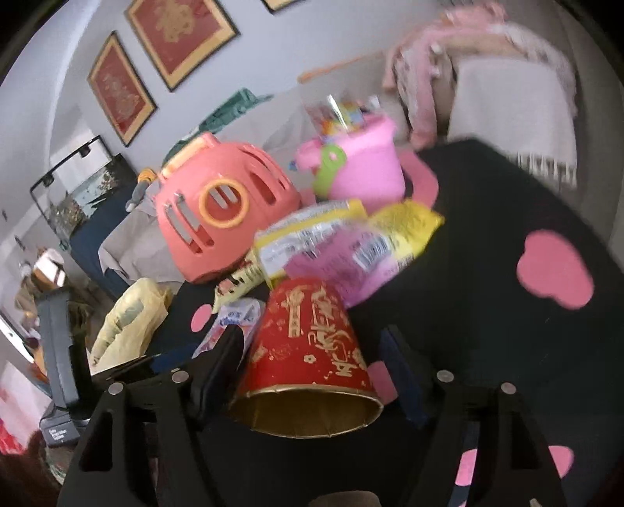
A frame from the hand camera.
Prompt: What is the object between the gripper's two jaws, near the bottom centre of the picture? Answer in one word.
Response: Cup

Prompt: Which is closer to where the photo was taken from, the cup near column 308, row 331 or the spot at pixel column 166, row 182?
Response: The cup near column 308, row 331

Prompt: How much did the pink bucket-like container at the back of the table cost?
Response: Can't tell from the photo

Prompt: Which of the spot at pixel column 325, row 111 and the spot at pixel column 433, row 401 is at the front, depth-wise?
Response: The spot at pixel column 433, row 401

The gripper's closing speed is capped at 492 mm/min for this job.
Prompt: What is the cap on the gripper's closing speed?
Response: The closing speed is capped at 492 mm/min.

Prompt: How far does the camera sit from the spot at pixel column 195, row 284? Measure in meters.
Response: Roughly 0.345 meters

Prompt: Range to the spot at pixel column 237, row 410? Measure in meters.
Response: Roughly 0.091 meters

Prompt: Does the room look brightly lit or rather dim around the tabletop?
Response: Rather dim

